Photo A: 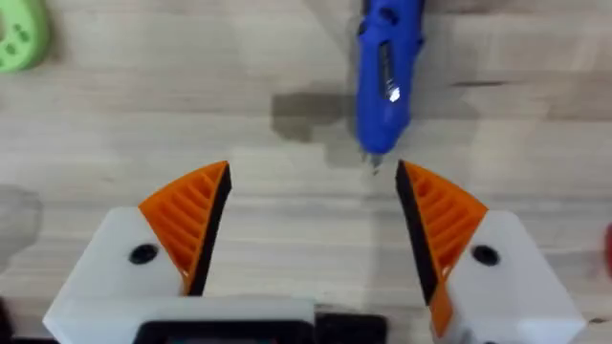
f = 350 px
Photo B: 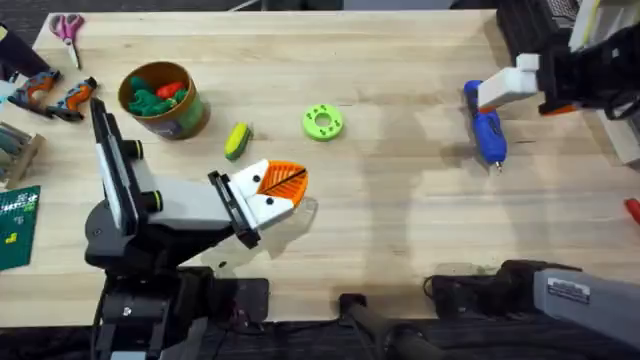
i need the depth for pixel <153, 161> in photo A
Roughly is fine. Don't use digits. Thirty-seven centimetres.
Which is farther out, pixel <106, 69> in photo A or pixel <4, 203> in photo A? Pixel <4, 203> in photo A.
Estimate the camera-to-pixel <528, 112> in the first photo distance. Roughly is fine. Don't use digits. Thirty-three centimetres.
